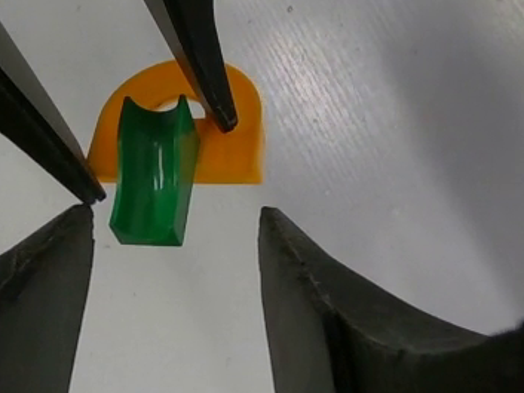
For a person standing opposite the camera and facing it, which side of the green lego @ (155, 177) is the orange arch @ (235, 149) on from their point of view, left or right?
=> Left
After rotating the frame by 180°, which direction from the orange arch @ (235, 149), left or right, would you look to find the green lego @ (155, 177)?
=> Right
